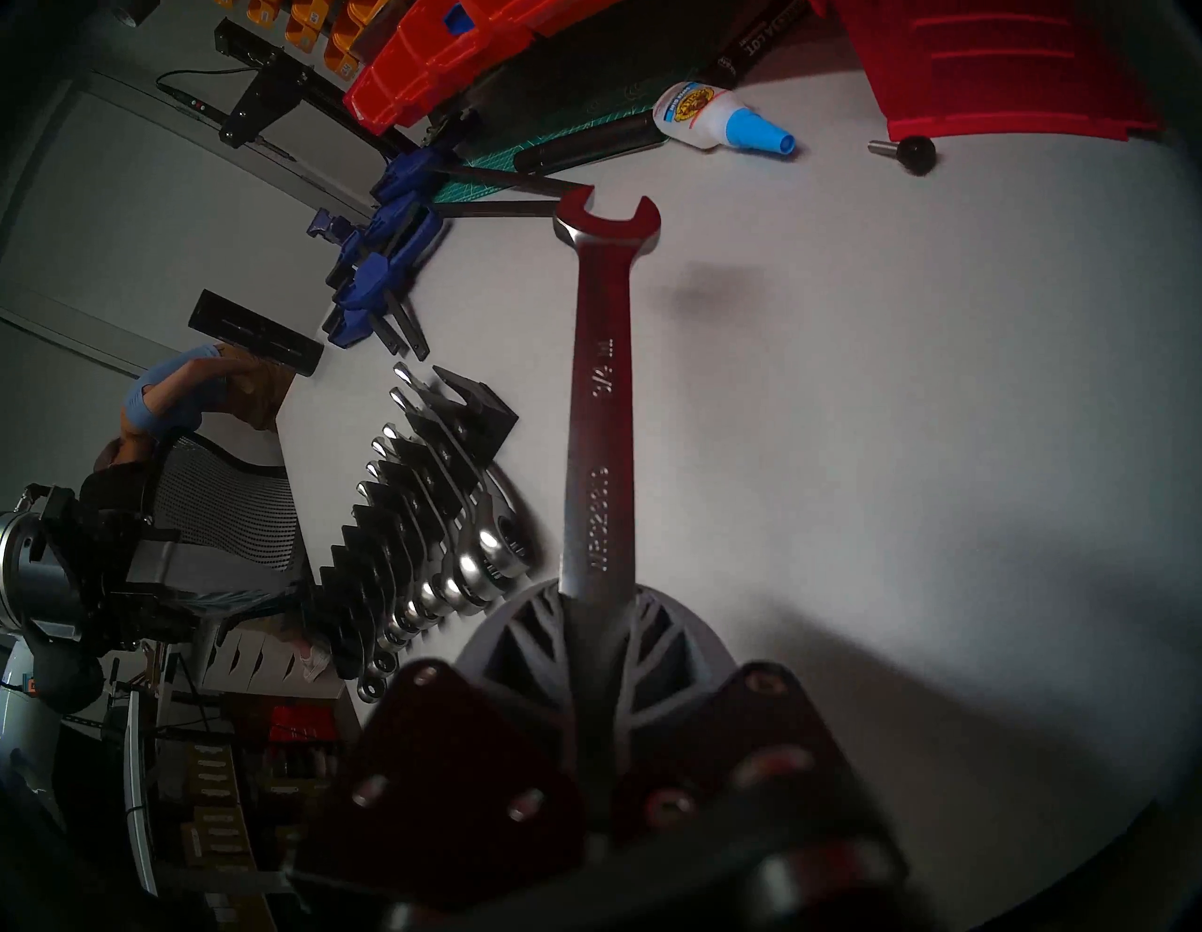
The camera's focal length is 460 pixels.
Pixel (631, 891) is 11.1 cm above the work surface.
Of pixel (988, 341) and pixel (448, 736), pixel (448, 736) is higher.
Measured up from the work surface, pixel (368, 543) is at 2.5 cm.
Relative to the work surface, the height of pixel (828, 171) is 0.0 cm.
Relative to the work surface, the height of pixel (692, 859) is 10.5 cm.
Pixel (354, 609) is 2.2 cm above the work surface.
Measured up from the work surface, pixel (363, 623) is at 1.7 cm.
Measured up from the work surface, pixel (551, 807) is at 10.8 cm.
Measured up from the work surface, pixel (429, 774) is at 11.7 cm.
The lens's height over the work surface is 15.4 cm.
